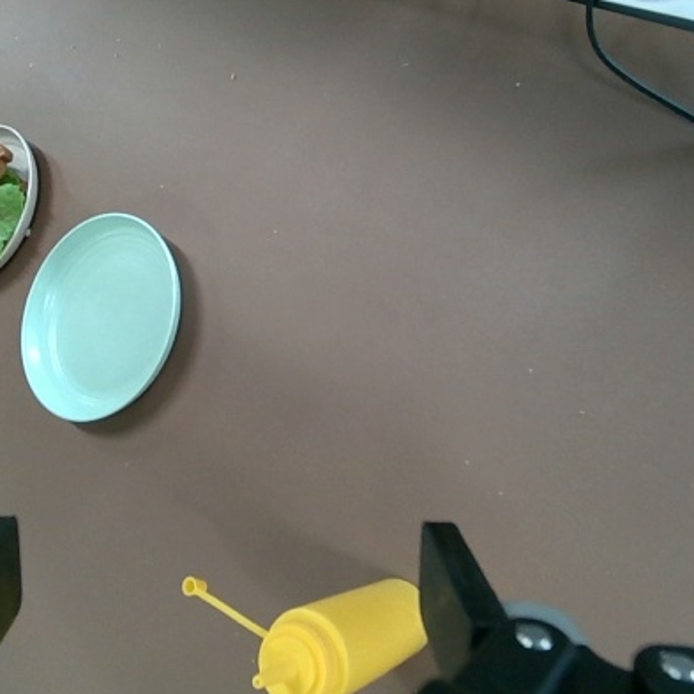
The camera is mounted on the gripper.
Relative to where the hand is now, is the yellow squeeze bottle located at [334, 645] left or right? right
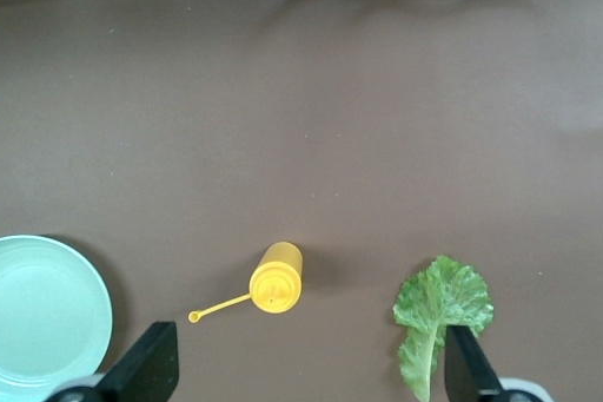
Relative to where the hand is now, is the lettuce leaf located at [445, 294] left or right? right
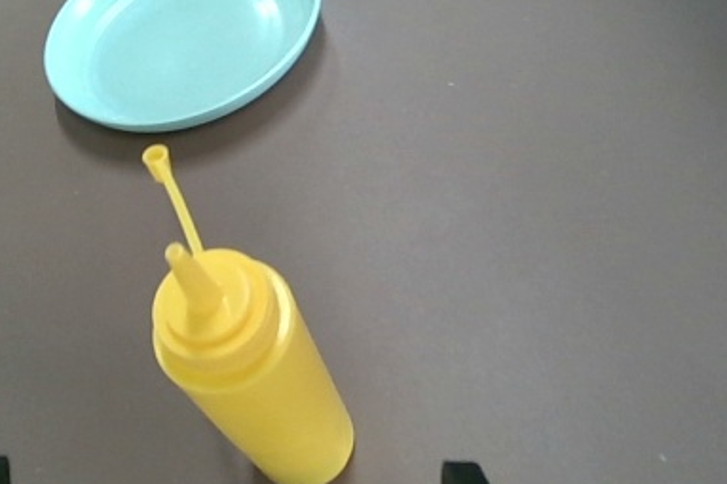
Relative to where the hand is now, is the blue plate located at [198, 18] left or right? left
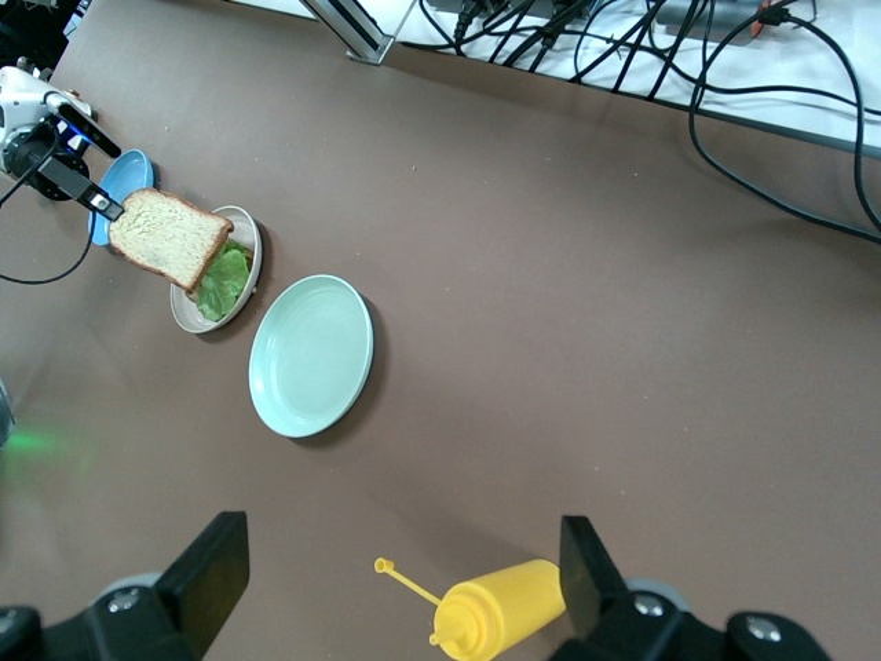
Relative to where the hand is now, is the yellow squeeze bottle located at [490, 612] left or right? right
